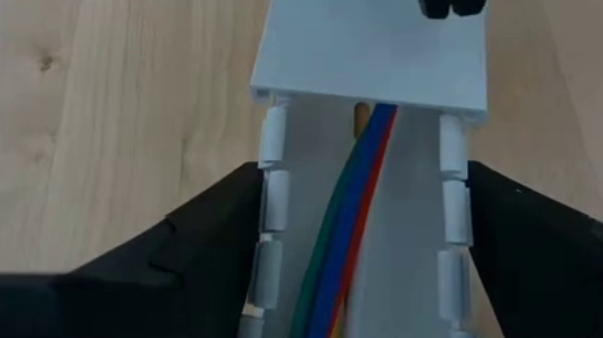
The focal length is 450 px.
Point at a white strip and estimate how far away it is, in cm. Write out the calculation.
Pixel: (455, 197)
Edges: (454, 180), (457, 243)
Span in pixels = sqrt((457 - 454)**2 + (243 - 180)**2) = 63 px
Actual span ~ 1.3 cm
Depth = focal length * actual span / span in pixels = 450 * 1.3 / 63 = 9.3 cm
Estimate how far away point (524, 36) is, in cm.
15.4
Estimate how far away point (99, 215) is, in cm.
13.6
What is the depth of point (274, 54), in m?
0.101
